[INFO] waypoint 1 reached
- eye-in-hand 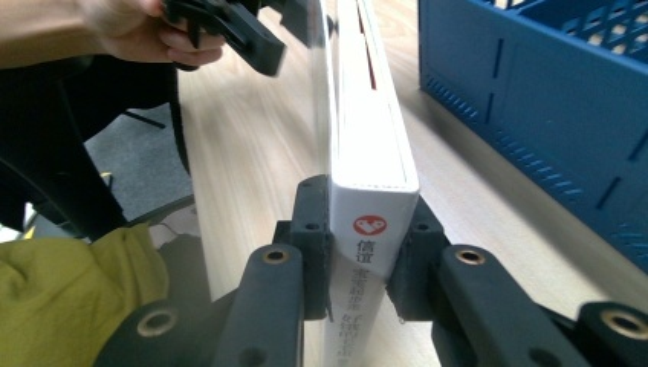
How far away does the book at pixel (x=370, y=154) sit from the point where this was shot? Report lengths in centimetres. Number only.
7
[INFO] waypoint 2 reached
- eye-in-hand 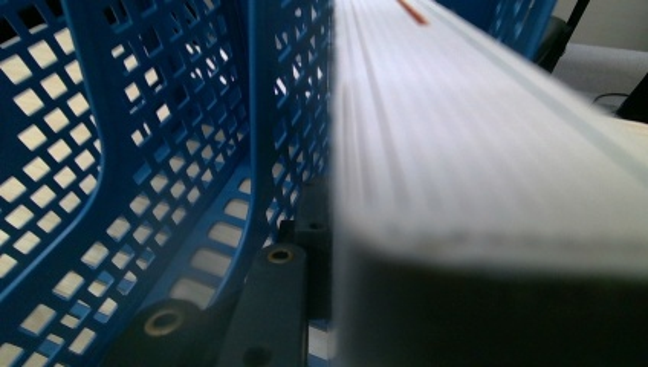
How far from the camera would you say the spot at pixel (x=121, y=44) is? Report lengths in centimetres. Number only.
16
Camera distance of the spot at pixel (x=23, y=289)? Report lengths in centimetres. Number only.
14
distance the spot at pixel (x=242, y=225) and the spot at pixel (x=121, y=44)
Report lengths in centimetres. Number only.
15
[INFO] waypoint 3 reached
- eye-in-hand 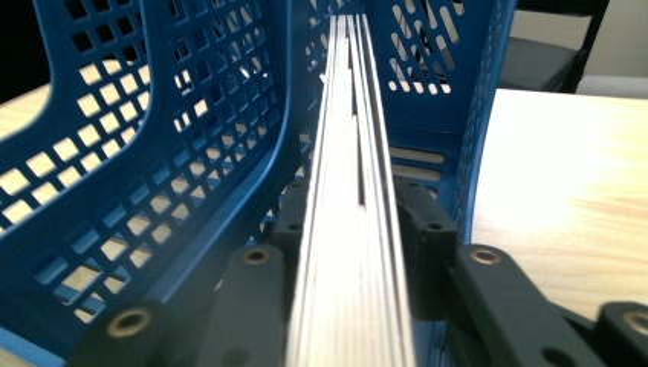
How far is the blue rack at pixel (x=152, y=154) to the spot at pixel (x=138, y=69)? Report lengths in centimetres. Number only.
11
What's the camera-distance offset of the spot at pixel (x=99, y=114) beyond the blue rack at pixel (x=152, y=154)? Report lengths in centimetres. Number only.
5
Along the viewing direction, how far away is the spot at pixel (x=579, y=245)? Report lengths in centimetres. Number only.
21
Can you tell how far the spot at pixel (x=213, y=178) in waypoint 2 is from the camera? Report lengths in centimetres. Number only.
27
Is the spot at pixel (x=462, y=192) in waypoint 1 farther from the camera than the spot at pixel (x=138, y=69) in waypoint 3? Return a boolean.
False
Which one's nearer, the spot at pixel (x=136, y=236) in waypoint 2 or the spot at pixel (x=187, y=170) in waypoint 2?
spot at pixel (x=136, y=236) in waypoint 2
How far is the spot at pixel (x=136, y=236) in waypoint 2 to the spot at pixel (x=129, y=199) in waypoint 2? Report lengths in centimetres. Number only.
4
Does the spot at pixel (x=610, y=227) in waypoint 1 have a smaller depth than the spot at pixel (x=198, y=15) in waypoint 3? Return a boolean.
True
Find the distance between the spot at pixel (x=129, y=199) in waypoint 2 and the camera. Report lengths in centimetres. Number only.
19
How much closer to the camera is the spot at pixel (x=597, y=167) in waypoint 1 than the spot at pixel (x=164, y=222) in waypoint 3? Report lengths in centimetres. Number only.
5
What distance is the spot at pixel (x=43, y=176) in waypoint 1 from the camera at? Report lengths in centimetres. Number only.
41
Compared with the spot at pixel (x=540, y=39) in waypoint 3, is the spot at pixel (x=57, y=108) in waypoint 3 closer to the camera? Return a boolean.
True
